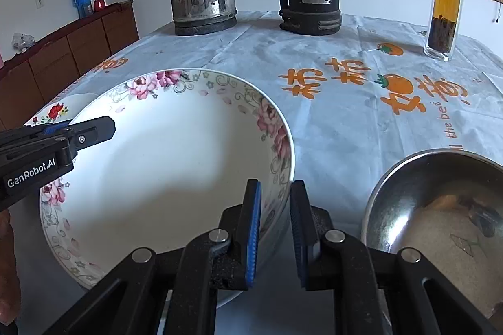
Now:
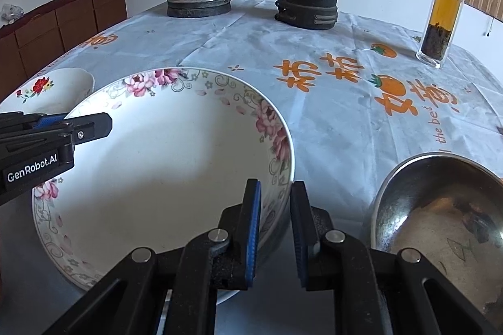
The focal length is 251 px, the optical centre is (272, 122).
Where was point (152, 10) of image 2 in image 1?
[160, 31]
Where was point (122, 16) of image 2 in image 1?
[133, 39]
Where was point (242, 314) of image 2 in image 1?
[247, 317]
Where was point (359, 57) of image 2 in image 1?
[365, 58]
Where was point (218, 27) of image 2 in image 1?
[225, 42]
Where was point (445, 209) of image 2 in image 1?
[450, 207]
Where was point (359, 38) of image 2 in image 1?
[364, 39]
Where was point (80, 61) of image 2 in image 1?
[92, 86]
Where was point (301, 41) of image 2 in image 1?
[306, 48]
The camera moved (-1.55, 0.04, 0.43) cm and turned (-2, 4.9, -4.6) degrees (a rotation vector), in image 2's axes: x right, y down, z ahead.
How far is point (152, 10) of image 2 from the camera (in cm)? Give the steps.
Match in image 1: (160, 31)
Lens distortion: too large to triangulate
Depth ≈ 55.6 cm
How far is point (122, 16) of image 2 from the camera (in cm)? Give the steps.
Match in image 1: (133, 39)
Lens distortion: too large to triangulate
Depth ≈ 195.5 cm
